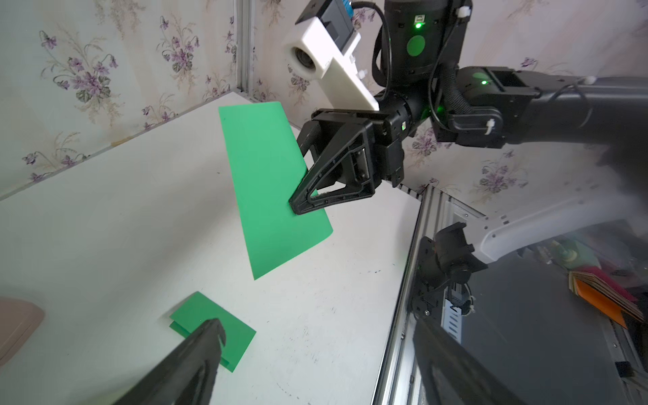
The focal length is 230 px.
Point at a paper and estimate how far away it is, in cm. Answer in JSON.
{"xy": [267, 168], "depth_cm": 16.9}
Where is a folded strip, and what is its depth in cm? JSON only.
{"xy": [238, 336], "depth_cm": 36.3}
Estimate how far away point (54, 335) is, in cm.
31.0
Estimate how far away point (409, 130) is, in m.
0.233
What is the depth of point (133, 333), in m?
0.334
